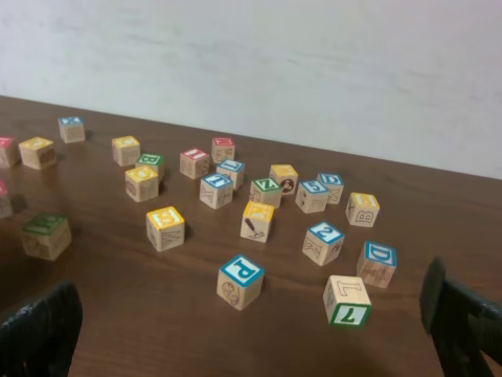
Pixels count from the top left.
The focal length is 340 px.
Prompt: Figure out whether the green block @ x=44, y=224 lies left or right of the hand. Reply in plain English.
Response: From what I can see, left.

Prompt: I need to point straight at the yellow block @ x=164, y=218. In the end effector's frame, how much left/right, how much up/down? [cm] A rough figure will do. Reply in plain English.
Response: Move the gripper 9 cm to the left and 10 cm down.

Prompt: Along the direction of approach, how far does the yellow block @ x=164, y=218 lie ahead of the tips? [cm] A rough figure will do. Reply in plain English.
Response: 23 cm.

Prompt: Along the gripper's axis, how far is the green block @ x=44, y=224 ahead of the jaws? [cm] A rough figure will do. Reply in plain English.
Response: I'd say 20 cm.

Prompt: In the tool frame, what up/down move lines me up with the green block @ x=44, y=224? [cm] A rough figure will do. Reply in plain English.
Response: The TCP, moving up or down in the tool frame to center on the green block @ x=44, y=224, needs to go 9 cm down.

